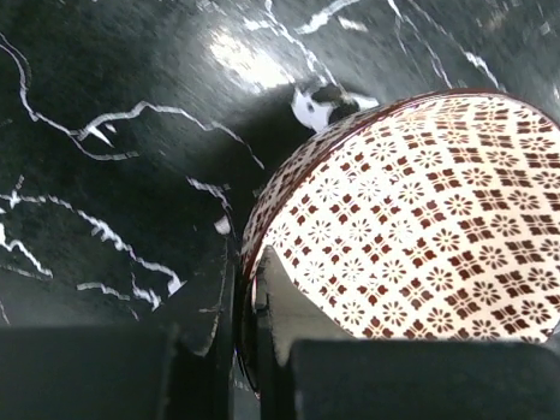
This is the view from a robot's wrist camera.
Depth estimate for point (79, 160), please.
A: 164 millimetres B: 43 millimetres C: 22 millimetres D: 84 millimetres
A

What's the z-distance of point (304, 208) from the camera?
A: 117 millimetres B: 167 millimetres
B

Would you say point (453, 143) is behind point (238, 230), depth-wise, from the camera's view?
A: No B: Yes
A

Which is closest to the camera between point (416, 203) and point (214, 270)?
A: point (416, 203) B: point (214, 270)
B

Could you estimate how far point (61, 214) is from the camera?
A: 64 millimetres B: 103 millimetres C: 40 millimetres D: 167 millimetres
D

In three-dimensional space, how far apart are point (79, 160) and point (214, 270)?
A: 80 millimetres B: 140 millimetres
A

